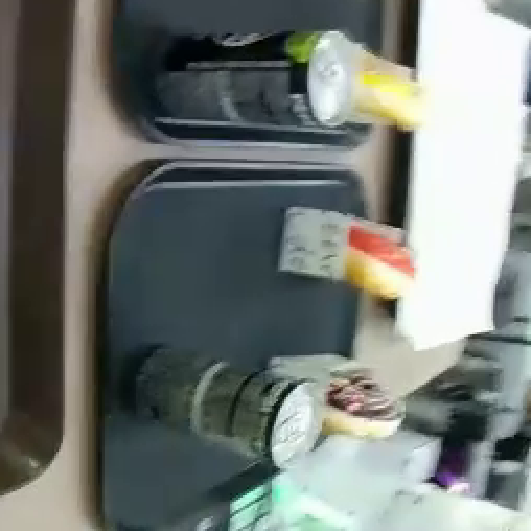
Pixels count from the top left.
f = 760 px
depth at the small can @ (x=287, y=78):
37.8 cm
width (the small can @ (x=287, y=78)):
4.9 cm
